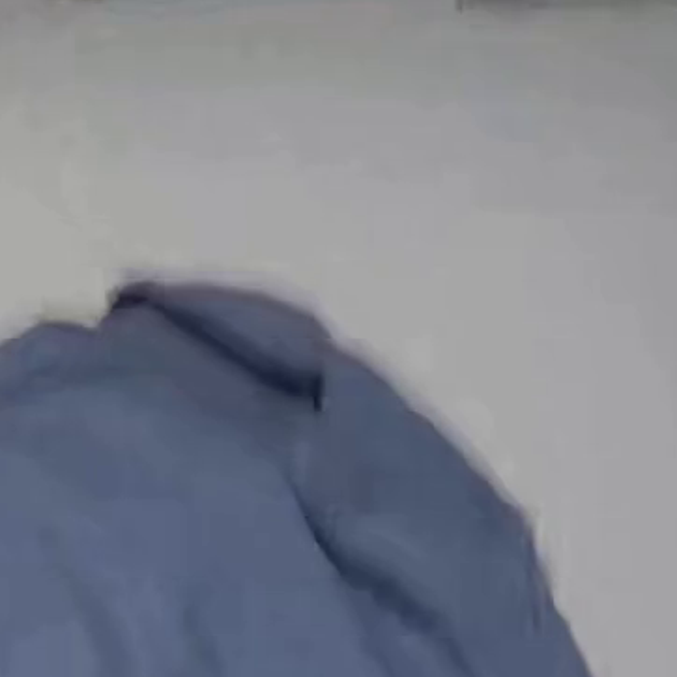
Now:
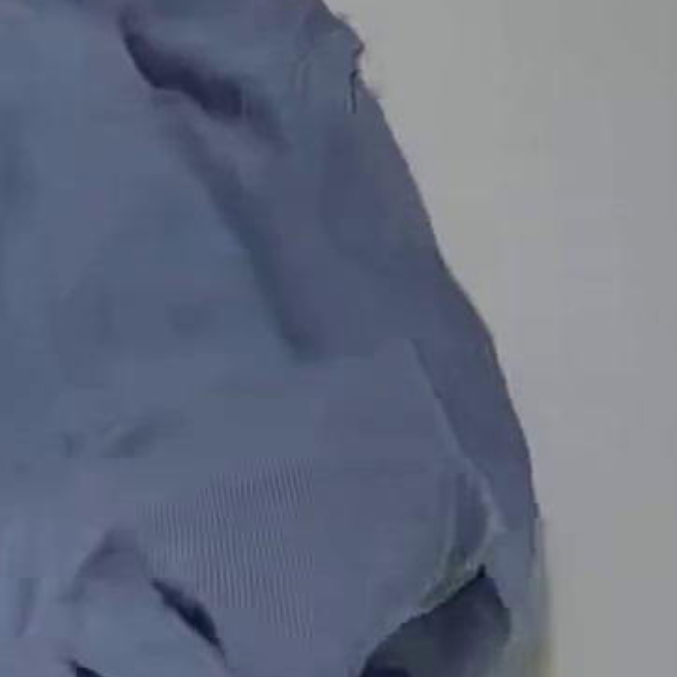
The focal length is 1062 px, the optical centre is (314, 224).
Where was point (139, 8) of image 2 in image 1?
[320, 492]
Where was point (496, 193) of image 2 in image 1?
out of view
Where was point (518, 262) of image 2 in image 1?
out of view
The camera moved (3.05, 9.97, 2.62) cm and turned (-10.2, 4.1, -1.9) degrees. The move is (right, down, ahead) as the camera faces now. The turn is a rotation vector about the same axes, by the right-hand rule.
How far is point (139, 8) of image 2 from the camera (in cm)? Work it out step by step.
In image 1: (320, 492)
Lens distortion: small
With the camera's turn undone = (320, 492) rotated by (10.2, -4.1, 1.9) degrees = (239, 297)
Shift in y = 297 - 8 = 289 px
Pixels from centre = 297 - 224 = 73 px
Depth = (focal length × move down - pixels from centre × move ahead) / shift = (1062 × 9.97 - 73 × 2.62) / 289 = (10588.14 - 191.26) / 289 = 10396.88 / 289 = 36.0 cm
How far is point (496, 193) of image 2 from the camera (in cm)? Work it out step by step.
In image 1: out of view, so can't triangulate
Depth ≈ 30.8 cm
